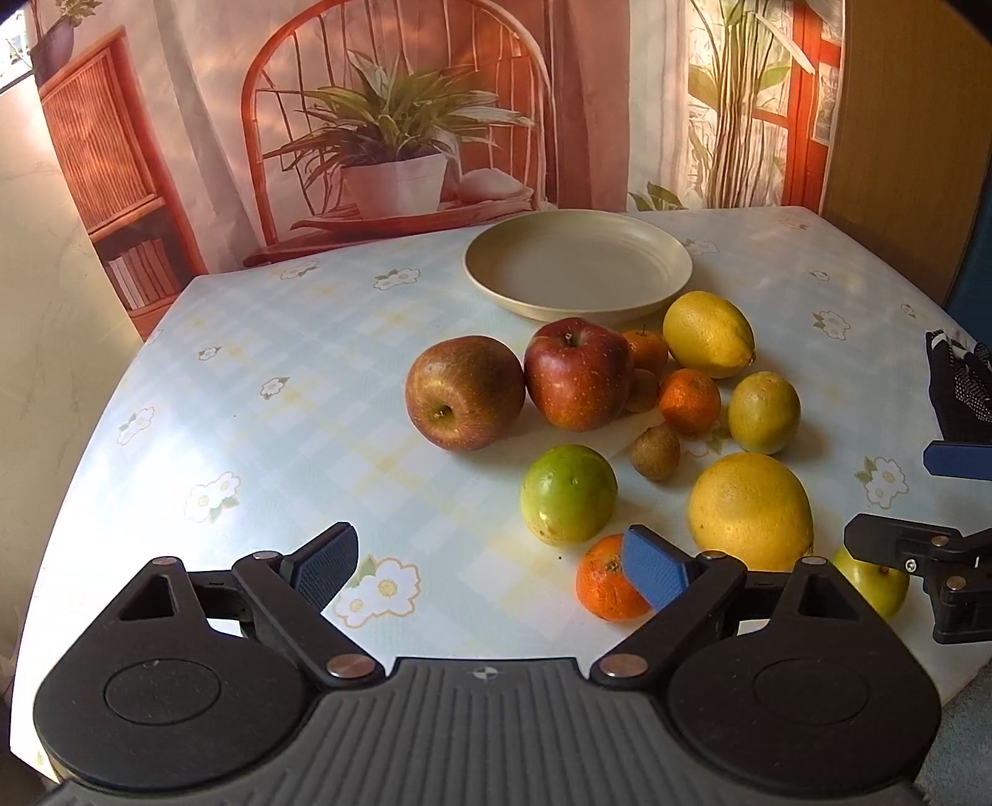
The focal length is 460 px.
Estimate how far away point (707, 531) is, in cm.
18.1
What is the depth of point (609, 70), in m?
0.461
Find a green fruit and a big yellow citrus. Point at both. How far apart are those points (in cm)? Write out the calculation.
Green fruit: pixel (567, 491), depth ≈ 19.6 cm
Big yellow citrus: pixel (749, 510), depth ≈ 16.9 cm
Gap in the image plane ≈ 7.6 cm
Depth gap = 19.6 − 16.9 = 2.7 cm
Total distance = √(gap in the image plane² + depth gap²) = √(7.6² + 2.7²) = 8.1 cm
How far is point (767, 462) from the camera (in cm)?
18.1
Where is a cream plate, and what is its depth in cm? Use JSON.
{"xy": [578, 266], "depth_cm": 39.3}
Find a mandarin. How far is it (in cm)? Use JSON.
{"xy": [607, 579], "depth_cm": 17.7}
